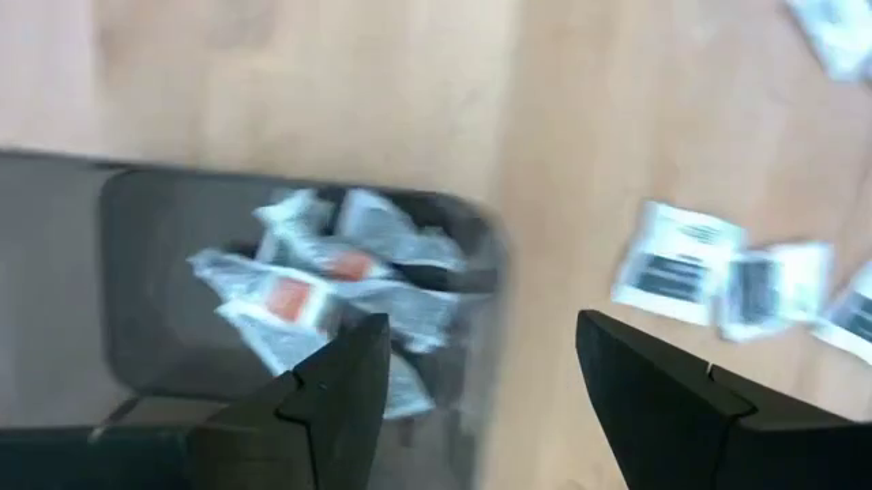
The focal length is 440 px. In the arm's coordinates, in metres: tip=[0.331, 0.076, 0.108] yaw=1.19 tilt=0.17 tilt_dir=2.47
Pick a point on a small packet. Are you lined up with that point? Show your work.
Small packet: pixel (418, 308)
Going straight down, the gripper lands at: (451, 248)
Offset right in the image ≈ -0.016 m
Offset up in the image ≈ -0.028 m
Image right, in the arm's axes = (cos(yaw), sin(yaw)) = (cos(1.19), sin(1.19)) = (0.372, 0.928)
Image up, in the arm's axes = (-sin(yaw), cos(yaw)) = (-0.928, 0.372)
Move = offset right × image right + offset up × image up = -0.016 × (0.372, 0.928) + (-0.028) × (-0.928, 0.372) = (0.020, -0.025) m
Target = tip + move = (0.331, 0.076) + (0.020, -0.025) = (0.351, 0.051) m
Distance to move = √(0.020² + (-0.025)²) = 0.032 m
Lined up (within 0.02 m)? 0.032 ≥ 0.02, so no
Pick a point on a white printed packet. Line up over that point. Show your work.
White printed packet: pixel (849, 55)
Going straight down, the gripper lands at: (451, 248)
Offset right in the image ≈ 0.188 m
Offset up in the image ≈ 0.090 m
Image right, in the arm's axes = (cos(yaw), sin(yaw)) = (cos(1.19), sin(1.19)) = (0.372, 0.928)
Image up, in the arm's axes = (-sin(yaw), cos(yaw)) = (-0.928, 0.372)
Move = offset right × image right + offset up × image up = 0.188 × (0.372, 0.928) + 0.090 × (-0.928, 0.372) = (-0.014, 0.208) m
Target = tip + move = (0.331, 0.076) + (-0.014, 0.208) = (0.317, 0.284) m
Distance to move = √((-0.014)² + 0.208²) = 0.208 m
Lined up before the move (within 0.02 m)? 0.208 ≥ 0.02, so no
